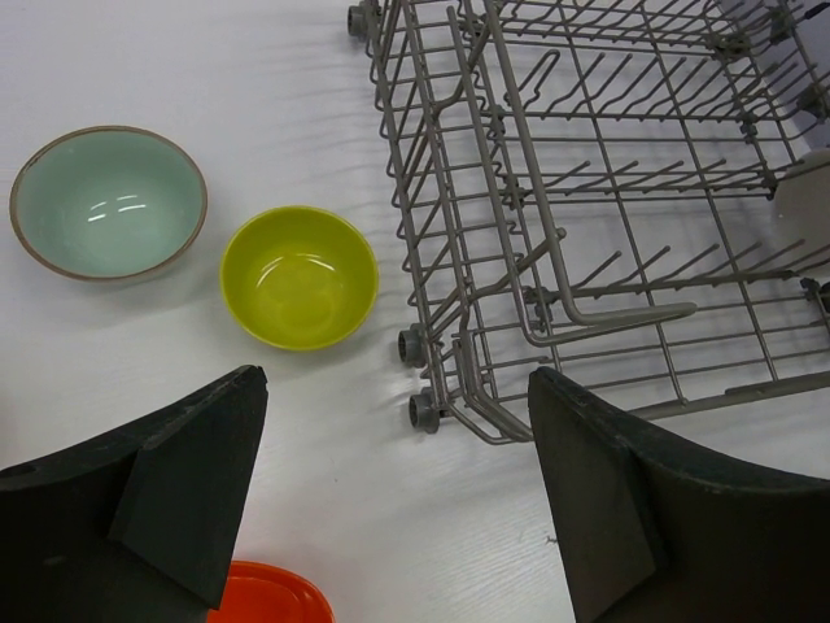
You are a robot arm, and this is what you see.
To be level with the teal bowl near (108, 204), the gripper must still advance 22.4 centimetres.
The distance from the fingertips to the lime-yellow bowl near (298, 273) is 28.3 centimetres.
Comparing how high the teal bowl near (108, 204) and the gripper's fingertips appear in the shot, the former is higher.
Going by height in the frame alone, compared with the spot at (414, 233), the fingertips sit lower.
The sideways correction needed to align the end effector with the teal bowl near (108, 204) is 22.7 centimetres to the left.
